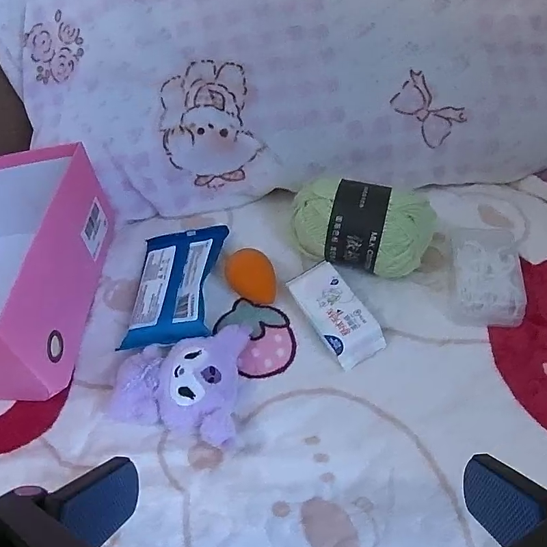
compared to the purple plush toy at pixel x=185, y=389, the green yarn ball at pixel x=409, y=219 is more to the right in this shot.
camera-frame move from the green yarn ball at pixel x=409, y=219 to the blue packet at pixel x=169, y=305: 19.4 cm to the left, 6.9 cm down and 1.5 cm forward
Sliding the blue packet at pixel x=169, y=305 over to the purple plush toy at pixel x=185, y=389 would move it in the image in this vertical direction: down.
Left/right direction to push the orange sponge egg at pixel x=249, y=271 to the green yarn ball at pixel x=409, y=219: right.
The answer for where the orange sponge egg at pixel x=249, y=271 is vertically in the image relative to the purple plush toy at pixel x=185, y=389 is up.
